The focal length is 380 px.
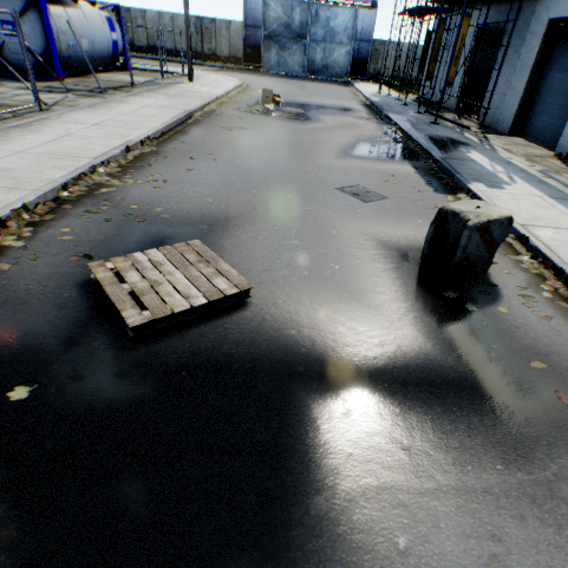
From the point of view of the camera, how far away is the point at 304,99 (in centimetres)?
2048

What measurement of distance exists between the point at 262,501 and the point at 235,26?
40292 millimetres

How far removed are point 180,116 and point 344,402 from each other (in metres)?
11.5

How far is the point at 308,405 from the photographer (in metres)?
3.04

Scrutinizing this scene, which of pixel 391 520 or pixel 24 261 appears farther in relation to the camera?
pixel 24 261

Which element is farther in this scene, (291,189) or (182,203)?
(291,189)

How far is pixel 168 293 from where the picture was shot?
13.1 feet

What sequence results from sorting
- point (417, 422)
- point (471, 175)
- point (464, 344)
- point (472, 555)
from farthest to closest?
point (471, 175) → point (464, 344) → point (417, 422) → point (472, 555)

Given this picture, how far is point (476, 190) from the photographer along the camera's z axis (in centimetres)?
791

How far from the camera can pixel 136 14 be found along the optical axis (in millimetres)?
34555

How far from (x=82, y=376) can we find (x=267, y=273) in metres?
2.30

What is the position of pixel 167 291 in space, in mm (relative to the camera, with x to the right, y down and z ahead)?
(-1193, 76, 4020)

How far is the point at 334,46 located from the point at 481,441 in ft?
128

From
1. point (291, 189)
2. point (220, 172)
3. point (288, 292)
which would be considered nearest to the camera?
point (288, 292)

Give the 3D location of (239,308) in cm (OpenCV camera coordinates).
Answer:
(-47, 27, 411)

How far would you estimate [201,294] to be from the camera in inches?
157

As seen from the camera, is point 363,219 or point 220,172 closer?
point 363,219

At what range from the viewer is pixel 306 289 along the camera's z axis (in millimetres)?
4507

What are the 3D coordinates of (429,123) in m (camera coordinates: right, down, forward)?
(6.29, -6.91, 15.94)

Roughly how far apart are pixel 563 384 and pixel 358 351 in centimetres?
197

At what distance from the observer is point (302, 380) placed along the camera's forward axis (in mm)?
3268

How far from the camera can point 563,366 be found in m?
3.58

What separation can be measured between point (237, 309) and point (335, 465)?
77.9 inches
